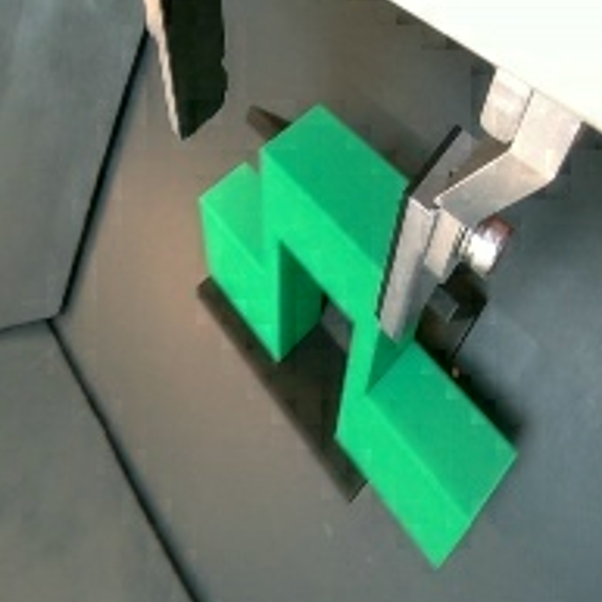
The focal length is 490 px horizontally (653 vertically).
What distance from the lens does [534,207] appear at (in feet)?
0.703

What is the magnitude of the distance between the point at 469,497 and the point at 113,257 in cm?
29.3

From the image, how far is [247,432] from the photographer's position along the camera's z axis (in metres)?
0.302

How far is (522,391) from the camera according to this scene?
21.8cm

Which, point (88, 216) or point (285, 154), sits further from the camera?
point (88, 216)

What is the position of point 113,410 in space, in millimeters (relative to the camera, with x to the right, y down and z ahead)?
(-148, 65, 375)

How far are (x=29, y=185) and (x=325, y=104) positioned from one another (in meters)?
0.246

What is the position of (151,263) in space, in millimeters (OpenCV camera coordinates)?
(-109, -20, 346)

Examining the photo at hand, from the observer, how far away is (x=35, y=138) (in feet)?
1.156

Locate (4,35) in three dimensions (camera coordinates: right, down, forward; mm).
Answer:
(-211, -142, 327)

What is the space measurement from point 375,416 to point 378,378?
0.011m

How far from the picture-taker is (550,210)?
211 millimetres

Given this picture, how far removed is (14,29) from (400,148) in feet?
0.915

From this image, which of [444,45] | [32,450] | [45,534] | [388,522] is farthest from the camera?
[32,450]

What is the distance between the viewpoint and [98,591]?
324 millimetres

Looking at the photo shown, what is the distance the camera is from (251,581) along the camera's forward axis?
303 mm

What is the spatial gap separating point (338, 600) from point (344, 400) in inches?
4.34

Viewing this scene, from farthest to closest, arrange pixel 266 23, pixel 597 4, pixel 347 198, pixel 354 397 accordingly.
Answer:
pixel 266 23
pixel 354 397
pixel 347 198
pixel 597 4

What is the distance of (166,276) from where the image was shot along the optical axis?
0.339 metres

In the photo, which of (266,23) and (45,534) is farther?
(45,534)

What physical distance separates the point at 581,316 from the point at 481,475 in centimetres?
6.9

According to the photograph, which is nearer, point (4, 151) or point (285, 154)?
point (285, 154)

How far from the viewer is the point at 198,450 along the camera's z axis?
0.326 meters
